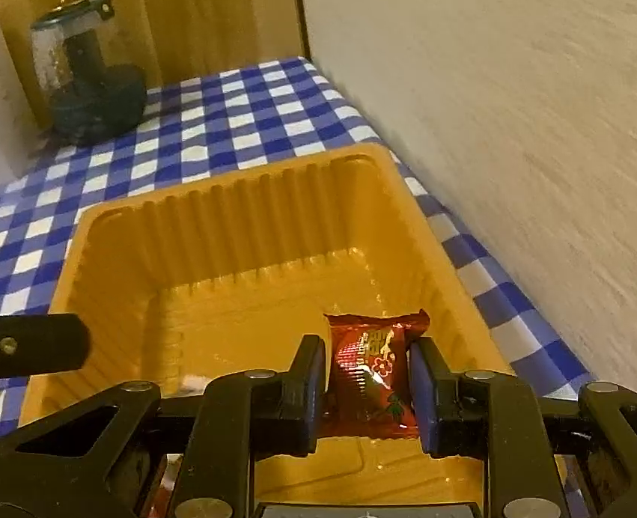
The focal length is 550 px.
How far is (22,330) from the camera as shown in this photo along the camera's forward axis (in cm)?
14.0

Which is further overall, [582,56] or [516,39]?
[516,39]

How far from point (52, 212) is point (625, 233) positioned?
490 mm

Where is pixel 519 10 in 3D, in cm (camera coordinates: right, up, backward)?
(9.6, 12.0, -24.1)

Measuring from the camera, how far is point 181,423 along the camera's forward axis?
3.44 inches

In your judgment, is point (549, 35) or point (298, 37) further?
point (298, 37)

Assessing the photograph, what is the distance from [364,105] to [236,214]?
24.4cm

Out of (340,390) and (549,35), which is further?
(549,35)

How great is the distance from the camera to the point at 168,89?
27.91 inches

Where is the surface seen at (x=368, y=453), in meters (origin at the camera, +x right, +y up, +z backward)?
(0.023, -0.094, -0.260)

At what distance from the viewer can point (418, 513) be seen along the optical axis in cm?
5.7

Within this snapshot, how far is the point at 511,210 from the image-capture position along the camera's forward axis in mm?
314

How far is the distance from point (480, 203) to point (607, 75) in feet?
0.535

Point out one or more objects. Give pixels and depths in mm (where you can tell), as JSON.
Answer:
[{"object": "red wrapped snack", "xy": [373, 373], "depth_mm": 137}, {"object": "orange plastic tray", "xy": [122, 238], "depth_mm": 365}, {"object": "dark green glass jar", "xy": [88, 73]}]

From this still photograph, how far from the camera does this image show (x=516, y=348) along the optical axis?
11.63 inches

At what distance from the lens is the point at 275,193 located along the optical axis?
1.203ft

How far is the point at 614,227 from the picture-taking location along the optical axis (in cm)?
22.2
